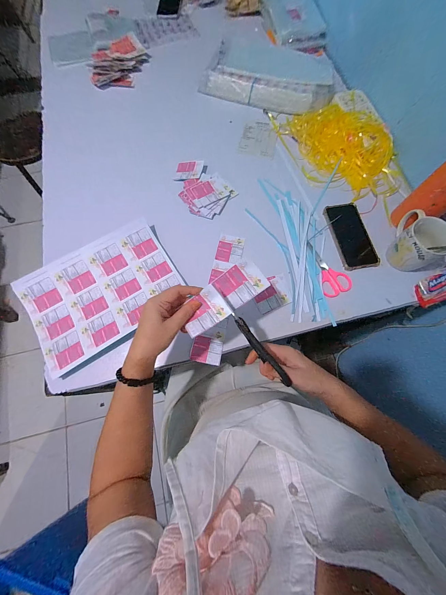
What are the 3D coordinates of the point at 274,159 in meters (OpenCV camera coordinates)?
(0.141, -0.376, 0.621)

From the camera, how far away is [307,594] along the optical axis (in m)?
0.16

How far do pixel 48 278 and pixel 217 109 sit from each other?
2.086 feet

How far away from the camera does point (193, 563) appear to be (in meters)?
0.17

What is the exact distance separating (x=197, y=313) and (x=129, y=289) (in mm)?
200

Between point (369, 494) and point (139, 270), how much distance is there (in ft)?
1.61

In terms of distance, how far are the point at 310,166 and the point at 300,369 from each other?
1.746 ft

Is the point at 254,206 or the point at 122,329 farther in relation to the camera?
the point at 254,206

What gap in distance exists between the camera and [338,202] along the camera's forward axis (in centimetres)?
56.2

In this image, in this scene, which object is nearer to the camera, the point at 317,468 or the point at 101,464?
the point at 317,468

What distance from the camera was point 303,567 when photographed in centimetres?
18.0

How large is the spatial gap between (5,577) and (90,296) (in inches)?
31.98

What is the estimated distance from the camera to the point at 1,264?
1.37m

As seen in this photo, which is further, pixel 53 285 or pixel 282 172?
pixel 282 172

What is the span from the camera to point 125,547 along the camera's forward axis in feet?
0.69

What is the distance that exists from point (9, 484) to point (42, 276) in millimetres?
1165

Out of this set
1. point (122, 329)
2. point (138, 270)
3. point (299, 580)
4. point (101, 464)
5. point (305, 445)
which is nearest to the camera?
point (299, 580)

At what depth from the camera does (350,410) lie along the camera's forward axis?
0.35 metres

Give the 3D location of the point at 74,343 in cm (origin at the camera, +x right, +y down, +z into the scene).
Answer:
(-28.9, 9.0, 44.6)

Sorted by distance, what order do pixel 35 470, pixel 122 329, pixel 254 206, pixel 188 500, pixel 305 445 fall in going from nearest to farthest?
pixel 188 500
pixel 305 445
pixel 122 329
pixel 254 206
pixel 35 470

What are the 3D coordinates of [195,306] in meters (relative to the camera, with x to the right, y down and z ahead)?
(-0.044, 0.014, 0.363)

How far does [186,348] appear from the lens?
0.47m

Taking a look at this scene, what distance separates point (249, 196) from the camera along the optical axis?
58.1 cm
